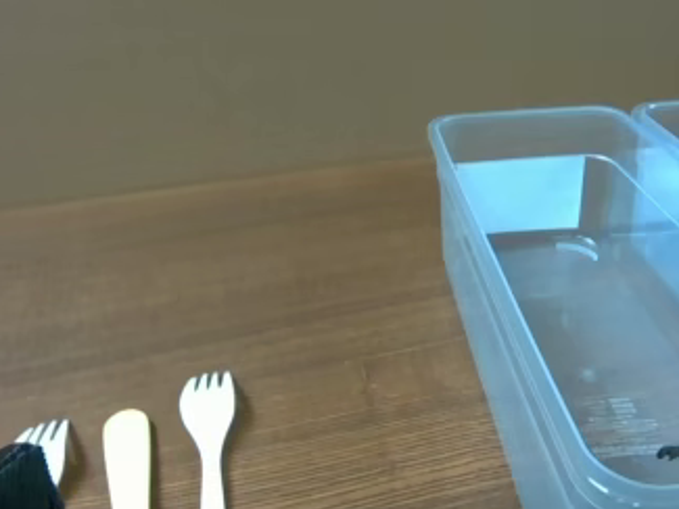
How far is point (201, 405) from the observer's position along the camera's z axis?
360 millimetres

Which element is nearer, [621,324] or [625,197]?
[621,324]

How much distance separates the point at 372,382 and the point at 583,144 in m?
0.220

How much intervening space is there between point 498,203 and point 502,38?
0.209m

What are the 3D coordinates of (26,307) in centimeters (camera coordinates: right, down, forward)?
(-20.8, 3.5, 46.4)

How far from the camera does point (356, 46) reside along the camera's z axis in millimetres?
581

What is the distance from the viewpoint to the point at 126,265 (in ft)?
1.651

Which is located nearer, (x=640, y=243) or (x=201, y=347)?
(x=201, y=347)

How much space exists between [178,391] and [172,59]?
0.301 m

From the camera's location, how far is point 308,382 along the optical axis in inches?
14.92

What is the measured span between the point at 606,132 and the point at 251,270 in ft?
0.855

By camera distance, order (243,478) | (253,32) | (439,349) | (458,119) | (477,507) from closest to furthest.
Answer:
(477,507) < (243,478) < (439,349) < (458,119) < (253,32)

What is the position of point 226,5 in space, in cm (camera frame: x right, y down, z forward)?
(-9.0, -20.1, 54.6)

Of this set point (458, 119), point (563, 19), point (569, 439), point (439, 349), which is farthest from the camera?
point (563, 19)

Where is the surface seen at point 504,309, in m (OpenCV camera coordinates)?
(0.064, 0.021, 0.258)

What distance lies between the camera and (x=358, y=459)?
0.328m

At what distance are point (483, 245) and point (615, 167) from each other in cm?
20.3

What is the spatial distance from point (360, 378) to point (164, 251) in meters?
0.213

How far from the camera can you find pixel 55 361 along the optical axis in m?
0.412

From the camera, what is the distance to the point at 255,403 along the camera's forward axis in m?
0.367

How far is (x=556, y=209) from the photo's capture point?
474 mm

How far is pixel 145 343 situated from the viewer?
42.1 cm

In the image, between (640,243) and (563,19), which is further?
(563,19)
